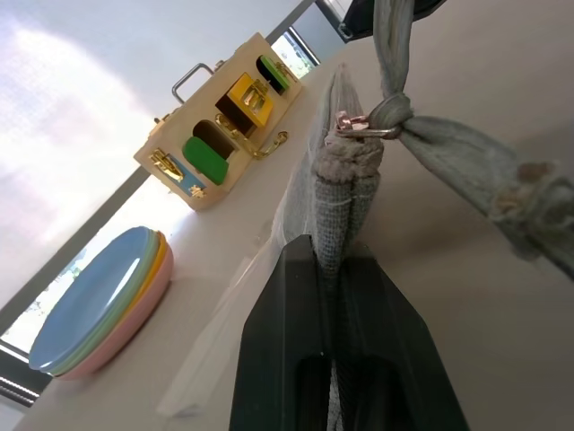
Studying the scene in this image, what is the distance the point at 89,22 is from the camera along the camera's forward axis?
2.542 feet

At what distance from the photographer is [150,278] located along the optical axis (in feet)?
1.25

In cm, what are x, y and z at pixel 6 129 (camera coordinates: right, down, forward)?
(-55.2, -17.4, 68.5)

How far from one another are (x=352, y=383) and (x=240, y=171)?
0.51 metres

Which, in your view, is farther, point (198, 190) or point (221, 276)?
point (198, 190)

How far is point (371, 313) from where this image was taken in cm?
6.4

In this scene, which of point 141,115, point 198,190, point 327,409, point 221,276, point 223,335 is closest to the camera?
point 327,409

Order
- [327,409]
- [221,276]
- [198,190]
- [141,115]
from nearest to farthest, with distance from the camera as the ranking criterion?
[327,409] → [221,276] → [198,190] → [141,115]

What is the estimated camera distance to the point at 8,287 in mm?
671

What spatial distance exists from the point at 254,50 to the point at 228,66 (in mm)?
79

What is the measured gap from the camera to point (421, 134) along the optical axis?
74 mm

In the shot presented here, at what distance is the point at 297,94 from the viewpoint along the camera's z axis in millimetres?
687

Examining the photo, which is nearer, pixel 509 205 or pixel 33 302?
pixel 509 205

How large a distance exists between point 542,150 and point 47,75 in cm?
88.3

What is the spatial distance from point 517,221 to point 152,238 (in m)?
0.40

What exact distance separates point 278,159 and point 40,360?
351mm

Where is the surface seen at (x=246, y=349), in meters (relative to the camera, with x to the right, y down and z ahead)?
(-0.007, 0.024, 0.063)

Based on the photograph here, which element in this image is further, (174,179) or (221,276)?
(174,179)

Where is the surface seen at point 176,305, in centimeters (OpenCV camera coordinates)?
(-11.2, 8.8, 35.5)

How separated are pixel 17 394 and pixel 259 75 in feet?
2.57

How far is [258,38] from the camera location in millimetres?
655

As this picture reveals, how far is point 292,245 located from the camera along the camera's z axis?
0.263ft

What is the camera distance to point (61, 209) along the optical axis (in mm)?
729
